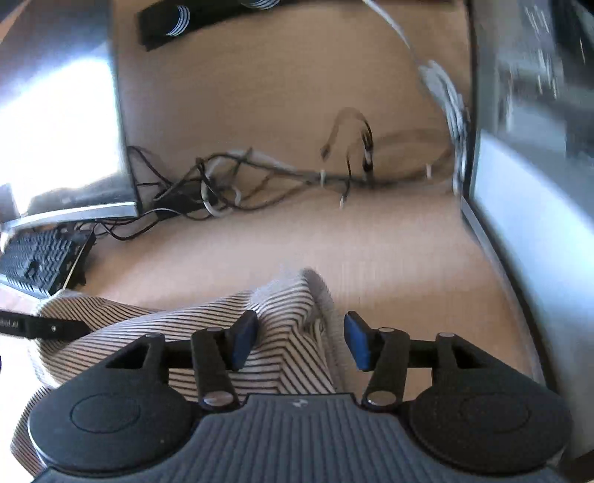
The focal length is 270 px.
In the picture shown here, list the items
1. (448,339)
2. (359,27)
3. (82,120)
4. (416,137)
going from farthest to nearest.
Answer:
(416,137) → (359,27) → (82,120) → (448,339)

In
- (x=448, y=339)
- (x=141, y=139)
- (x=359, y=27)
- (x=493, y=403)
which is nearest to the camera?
(x=493, y=403)

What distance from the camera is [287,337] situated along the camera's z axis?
0.368ft

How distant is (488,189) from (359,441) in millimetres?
319

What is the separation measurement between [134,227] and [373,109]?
424 mm

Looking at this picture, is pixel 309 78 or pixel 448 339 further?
pixel 309 78

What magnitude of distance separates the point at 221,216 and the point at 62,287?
266mm

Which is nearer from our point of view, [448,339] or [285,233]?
[448,339]

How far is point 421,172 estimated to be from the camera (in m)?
0.36

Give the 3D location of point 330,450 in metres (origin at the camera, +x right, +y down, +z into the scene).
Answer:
(0.005, 0.036, 0.040)

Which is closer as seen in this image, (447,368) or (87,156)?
(447,368)

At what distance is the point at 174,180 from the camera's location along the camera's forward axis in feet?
1.58

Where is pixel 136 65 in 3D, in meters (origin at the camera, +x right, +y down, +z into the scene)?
(-0.297, -0.333, 0.358)

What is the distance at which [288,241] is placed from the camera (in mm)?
333

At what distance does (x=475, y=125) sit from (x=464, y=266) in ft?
0.55

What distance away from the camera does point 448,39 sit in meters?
0.26

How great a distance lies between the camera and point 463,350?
0.242 feet

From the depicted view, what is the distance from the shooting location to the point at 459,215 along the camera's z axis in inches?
13.26

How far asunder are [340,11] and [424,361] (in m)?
0.40

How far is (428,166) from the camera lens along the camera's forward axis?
1.169 feet

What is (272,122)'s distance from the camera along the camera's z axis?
0.38 meters

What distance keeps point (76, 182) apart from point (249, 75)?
0.28 m

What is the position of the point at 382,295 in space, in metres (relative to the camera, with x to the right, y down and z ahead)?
(0.076, 0.042, 0.250)
